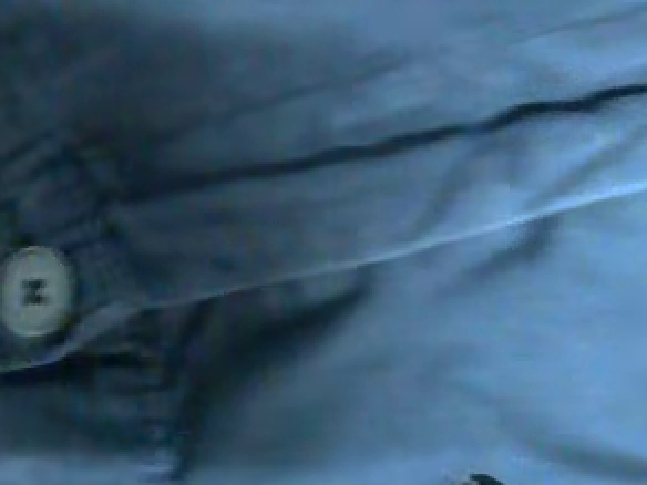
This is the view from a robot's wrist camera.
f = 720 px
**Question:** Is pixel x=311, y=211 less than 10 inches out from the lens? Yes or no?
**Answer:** yes

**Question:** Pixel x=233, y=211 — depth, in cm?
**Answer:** about 14.4 centimeters

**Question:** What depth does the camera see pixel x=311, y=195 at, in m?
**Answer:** about 0.146 meters

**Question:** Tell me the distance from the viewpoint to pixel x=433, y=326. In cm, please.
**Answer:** about 15.0 centimeters

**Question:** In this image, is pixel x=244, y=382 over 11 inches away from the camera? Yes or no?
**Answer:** no

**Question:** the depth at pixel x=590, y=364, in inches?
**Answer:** about 6.1 inches

